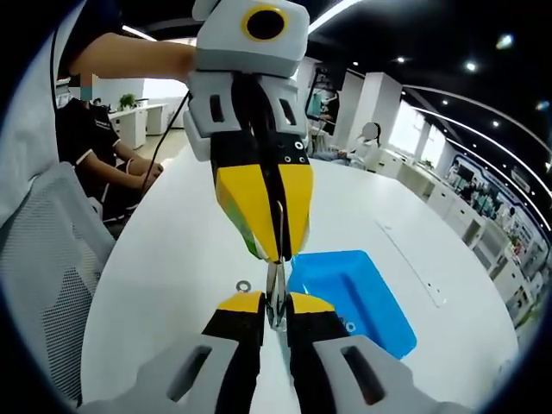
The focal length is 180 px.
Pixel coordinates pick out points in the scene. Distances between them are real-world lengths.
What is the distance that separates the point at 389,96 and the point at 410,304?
458.5 cm

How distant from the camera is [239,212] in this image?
0.263 feet

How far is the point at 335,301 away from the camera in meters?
0.223

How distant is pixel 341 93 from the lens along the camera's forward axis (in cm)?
365.7

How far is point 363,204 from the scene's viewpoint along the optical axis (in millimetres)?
515

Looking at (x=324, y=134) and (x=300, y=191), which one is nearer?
(x=300, y=191)

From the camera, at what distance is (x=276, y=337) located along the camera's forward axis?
0.557ft

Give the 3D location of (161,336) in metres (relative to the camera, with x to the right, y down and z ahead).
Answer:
(-0.124, 0.135, 0.131)

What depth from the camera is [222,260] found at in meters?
0.245

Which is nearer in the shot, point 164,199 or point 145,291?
point 145,291

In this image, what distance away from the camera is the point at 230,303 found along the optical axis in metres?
0.085

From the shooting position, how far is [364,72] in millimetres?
3252

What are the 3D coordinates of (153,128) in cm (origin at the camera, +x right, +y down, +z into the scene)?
(-271.3, -181.4, 300.0)

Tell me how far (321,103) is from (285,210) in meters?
1.977

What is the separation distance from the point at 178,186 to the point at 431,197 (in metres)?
2.735

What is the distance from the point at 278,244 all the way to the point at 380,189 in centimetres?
77.1

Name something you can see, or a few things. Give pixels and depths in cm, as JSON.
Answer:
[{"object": "blue container", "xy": [354, 297], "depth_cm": 23.1}, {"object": "table", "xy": [156, 285], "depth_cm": 18.0}]

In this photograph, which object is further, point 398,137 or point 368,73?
point 398,137
